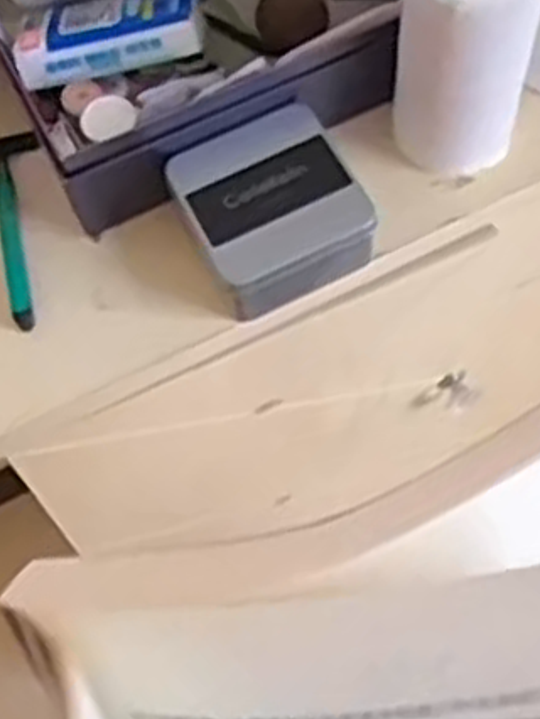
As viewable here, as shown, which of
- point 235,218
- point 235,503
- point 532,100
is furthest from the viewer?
point 235,503

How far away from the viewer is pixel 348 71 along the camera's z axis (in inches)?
23.73

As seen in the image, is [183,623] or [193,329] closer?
[183,623]

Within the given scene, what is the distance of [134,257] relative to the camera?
63.3 cm

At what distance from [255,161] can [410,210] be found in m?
0.099

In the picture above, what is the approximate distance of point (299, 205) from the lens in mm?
586

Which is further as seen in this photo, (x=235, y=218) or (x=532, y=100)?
(x=532, y=100)

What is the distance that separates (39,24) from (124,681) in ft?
1.651

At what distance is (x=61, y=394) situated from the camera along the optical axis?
59.8cm

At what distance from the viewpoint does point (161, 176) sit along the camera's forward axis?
60.8 cm

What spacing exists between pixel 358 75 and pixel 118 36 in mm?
136

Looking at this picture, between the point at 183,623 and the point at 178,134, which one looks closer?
the point at 183,623

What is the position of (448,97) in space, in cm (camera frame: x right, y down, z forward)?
(9.2, -13.5, 58.5)

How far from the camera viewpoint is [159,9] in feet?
2.059

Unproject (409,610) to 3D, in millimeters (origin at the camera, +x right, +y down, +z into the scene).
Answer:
(25, 44, 211)

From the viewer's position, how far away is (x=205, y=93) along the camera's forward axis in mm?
612

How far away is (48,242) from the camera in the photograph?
636mm

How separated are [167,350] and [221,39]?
20.3cm

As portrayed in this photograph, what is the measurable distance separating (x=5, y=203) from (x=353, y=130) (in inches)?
7.88

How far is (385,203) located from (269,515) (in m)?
0.331

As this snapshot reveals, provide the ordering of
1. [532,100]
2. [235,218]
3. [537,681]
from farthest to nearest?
[532,100]
[235,218]
[537,681]

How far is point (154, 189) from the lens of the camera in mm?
616

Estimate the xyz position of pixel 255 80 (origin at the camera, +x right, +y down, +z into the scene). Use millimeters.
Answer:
(-8, -147, 597)
